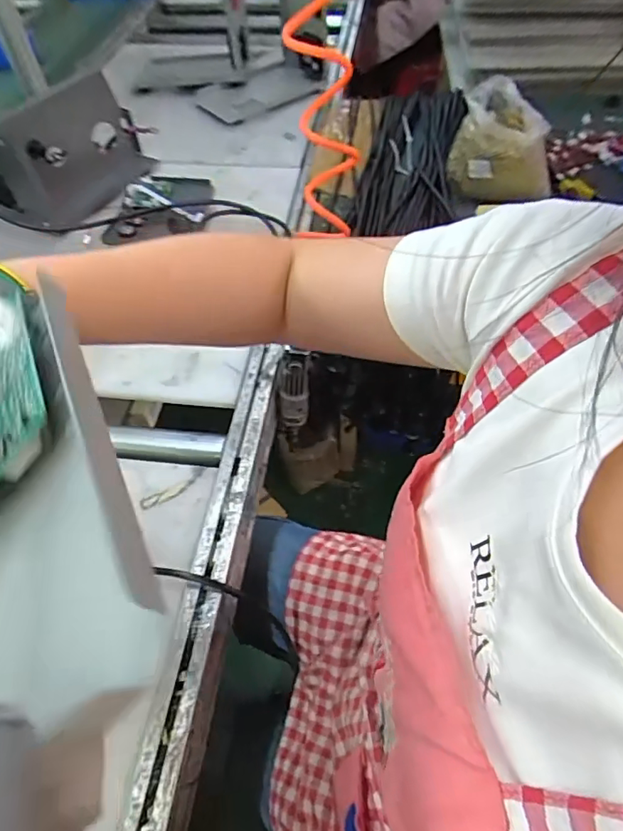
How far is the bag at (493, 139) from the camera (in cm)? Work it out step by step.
Endpoints: (499, 75), (499, 203)
Physical size ≈ 22.9 cm
Size in pixels = 203 - 75 = 128 px
Focal length ≈ 540 px
Depth = focal length · physical size / size in pixels = 540 · 22.9 / 128 = 96.6 cm
